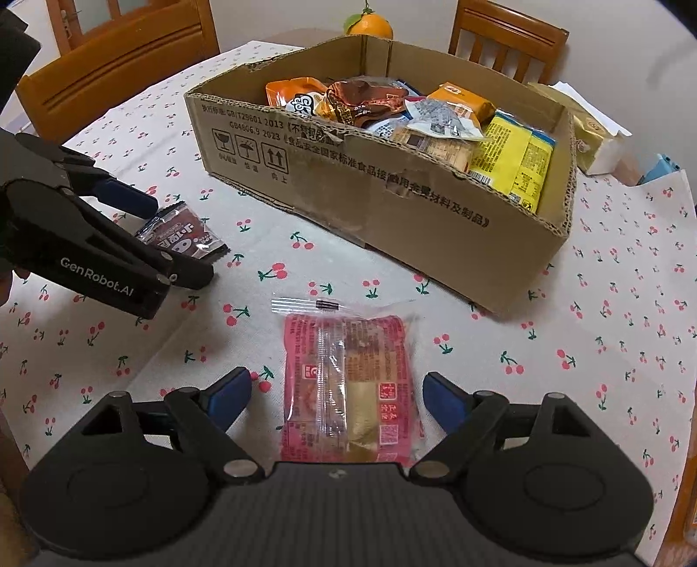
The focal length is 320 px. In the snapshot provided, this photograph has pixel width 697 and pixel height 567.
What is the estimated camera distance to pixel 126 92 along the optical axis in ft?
1.276

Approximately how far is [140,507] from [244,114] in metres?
0.191

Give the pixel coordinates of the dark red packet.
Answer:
(183, 235)

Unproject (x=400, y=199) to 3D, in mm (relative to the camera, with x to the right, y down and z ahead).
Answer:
(30, -50, 155)

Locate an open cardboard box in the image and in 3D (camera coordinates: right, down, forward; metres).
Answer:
(392, 196), at (0.027, -0.052, 0.157)

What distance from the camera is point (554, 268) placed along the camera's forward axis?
0.205 m

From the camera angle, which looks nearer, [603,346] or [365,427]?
[365,427]

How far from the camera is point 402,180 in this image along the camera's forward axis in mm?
145

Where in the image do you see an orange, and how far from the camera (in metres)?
(369, 26), 0.367 metres

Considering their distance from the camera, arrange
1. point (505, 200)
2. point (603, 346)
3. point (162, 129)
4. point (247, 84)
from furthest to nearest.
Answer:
point (162, 129) > point (247, 84) > point (603, 346) > point (505, 200)

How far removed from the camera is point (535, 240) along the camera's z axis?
125 mm

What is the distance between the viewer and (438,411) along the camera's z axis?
121 millimetres

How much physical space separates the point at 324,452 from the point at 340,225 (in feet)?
0.438

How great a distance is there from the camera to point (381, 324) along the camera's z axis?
5.74 inches

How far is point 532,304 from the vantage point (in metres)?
0.188

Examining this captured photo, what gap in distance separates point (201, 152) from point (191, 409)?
0.693ft

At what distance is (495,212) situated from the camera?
127 millimetres

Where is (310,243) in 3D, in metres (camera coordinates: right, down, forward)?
(-0.018, -0.036, 0.206)

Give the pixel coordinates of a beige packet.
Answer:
[597, 135]

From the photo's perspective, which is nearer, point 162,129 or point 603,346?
point 603,346

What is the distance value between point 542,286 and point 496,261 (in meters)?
0.080

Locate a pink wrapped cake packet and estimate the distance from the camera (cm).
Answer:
(348, 387), 13.0 cm
